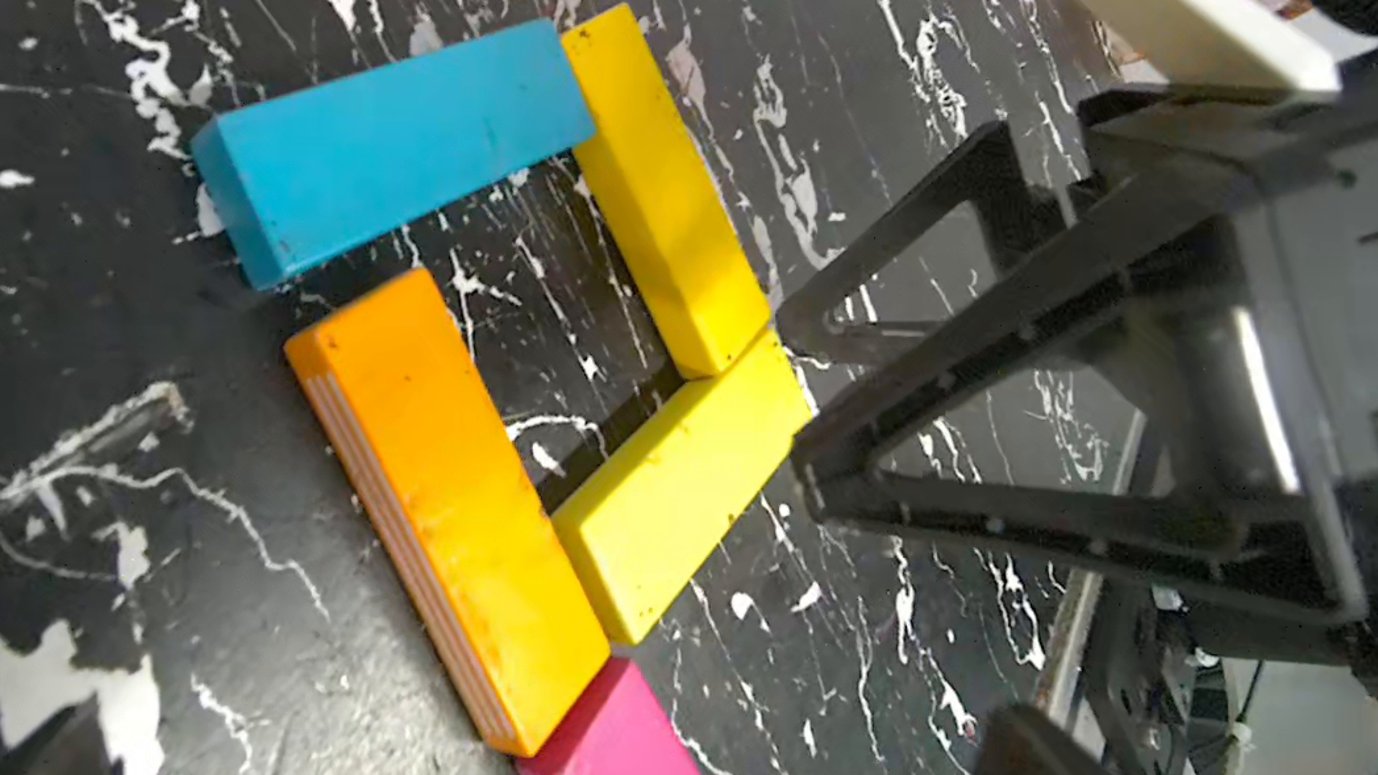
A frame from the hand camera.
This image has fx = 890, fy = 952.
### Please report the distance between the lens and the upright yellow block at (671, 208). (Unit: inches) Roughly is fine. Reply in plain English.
The distance from the camera to the upright yellow block at (671, 208) is 9 inches.

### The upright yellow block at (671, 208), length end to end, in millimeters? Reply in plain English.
From one end to the other, the upright yellow block at (671, 208) is roughly 87 millimeters.

